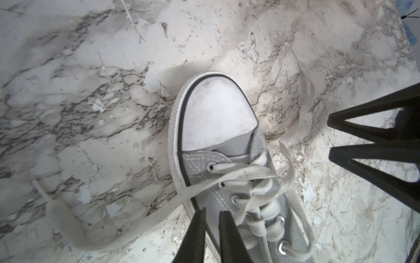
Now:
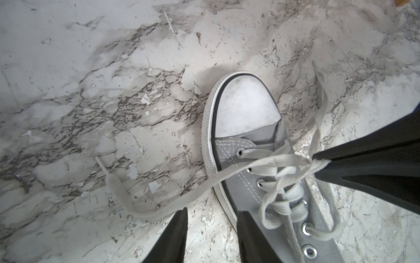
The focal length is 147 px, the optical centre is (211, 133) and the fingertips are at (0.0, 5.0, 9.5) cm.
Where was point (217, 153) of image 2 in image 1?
[185, 168]
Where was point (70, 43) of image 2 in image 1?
out of view
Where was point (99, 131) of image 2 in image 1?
[35, 148]
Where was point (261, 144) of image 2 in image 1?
[234, 156]
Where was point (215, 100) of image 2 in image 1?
[181, 106]
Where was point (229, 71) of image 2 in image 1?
[200, 70]
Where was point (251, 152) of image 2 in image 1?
[223, 167]
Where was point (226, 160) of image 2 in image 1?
[196, 176]
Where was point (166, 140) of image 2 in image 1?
[127, 154]
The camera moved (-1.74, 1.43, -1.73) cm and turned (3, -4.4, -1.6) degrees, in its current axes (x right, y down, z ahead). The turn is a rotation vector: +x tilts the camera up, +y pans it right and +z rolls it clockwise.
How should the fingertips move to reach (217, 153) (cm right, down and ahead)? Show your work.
In image 1: (185, 168)
Lens distortion: small
Without the rotation = (185, 168) rotated by (-3, 4.4, 1.6) degrees = (195, 175)
Shift in x = 195 - 217 = -22 px
Pixels from centre = 195 - 211 = -16 px
Depth = (focal length * move right - pixels from centre * move ahead) / shift = (147 * (-1.74) - (-16) * (-1.73)) / (-22) = (-255.78 - 27.68) / (-22) = -283.46 / (-22) = 12.9 cm
Right of the camera ~ 0.5 cm
Down from the camera ~ 1.6 cm
Offset = (right, down, depth) - fingertips = (0.5, 1.6, 12.9) - (0.0, 5.0, 9.5) = (0.5, -3.4, 3.4) cm
Is that point where the fingertips would close? no
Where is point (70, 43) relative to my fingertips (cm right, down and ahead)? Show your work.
In image 1: out of view, so can't triangulate
Estimated depth ~ 13.5 cm
Right of the camera ~ -13.0 cm
Down from the camera ~ -7.8 cm
Offset = (right, down, depth) - fingertips = (-13.0, -7.8, 13.5) - (0.0, 5.0, 9.5) = (-13.0, -12.8, 4.0) cm
Is that point where the fingertips would close? no
